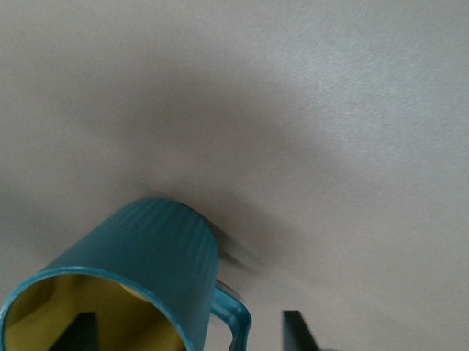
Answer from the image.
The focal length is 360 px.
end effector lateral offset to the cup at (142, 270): left: 16 millimeters
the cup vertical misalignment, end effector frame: up: 34 millimeters
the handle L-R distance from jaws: right: 20 millimeters
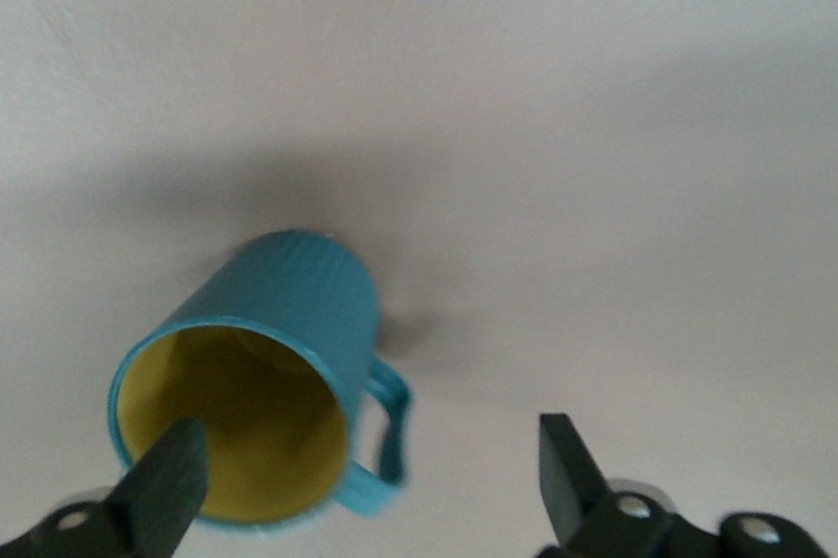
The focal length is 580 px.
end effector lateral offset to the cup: left: 55 millimeters
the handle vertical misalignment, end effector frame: down: 48 millimeters
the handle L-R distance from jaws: left: 6 millimeters
